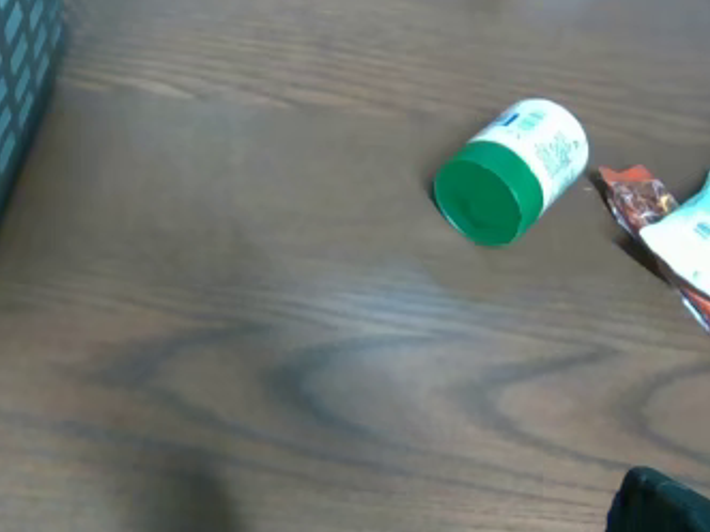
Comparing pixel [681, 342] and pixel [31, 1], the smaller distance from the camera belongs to pixel [31, 1].
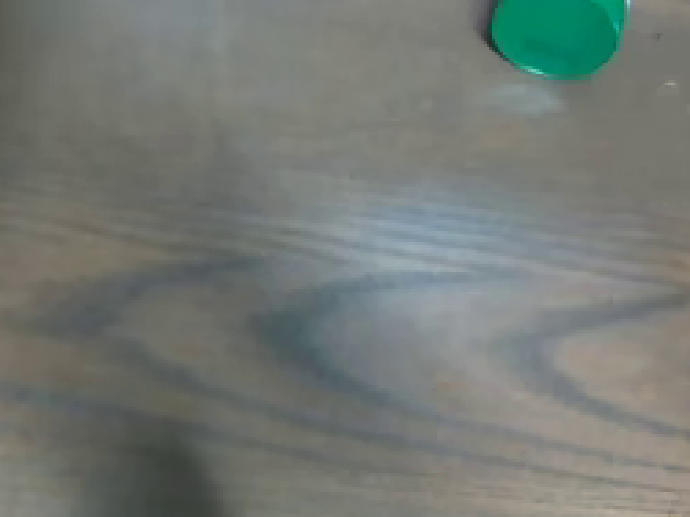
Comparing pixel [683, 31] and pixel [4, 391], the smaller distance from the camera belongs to pixel [4, 391].
